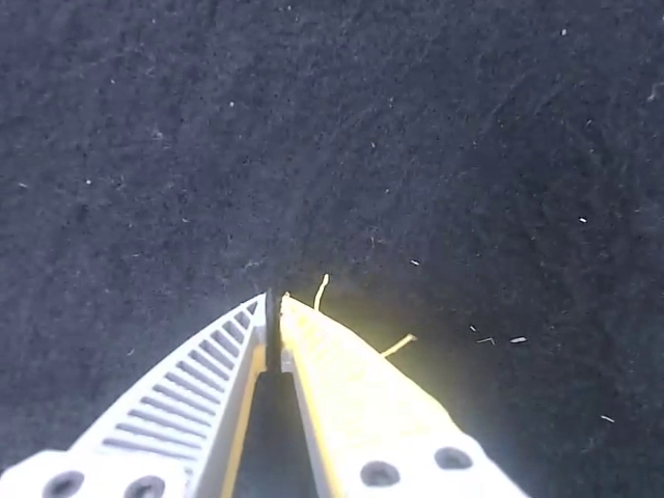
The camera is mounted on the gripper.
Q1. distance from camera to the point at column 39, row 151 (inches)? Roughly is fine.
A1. 5 inches or so.

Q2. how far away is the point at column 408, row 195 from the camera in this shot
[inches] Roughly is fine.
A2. 5 inches from the camera.

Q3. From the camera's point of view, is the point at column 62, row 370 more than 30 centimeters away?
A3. No.

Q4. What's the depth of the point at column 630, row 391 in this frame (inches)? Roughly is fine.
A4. The point at column 630, row 391 sits about 5 inches away.

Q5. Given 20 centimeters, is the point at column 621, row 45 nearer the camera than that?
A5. Yes.

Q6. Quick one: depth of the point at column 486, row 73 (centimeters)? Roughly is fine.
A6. The camera is 14 centimeters from the point at column 486, row 73.

